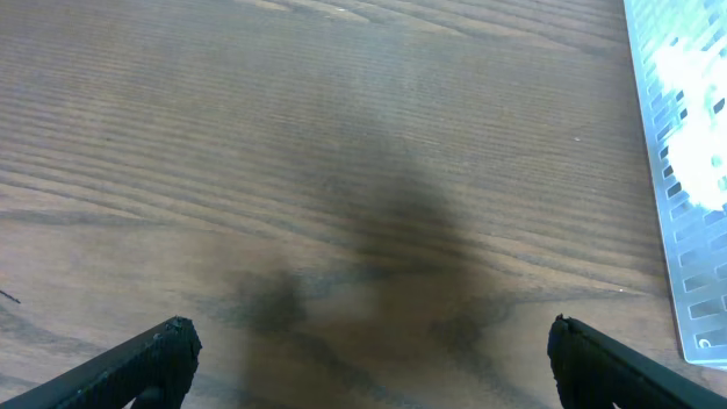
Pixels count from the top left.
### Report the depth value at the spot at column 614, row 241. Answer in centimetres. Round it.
21 centimetres

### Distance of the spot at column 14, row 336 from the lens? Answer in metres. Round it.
0.18 metres

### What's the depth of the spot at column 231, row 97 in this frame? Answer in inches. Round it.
10 inches

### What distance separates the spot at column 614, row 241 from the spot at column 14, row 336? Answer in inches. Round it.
12 inches

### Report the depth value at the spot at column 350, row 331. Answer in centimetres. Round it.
18 centimetres

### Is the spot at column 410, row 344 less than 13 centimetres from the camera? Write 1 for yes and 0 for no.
0

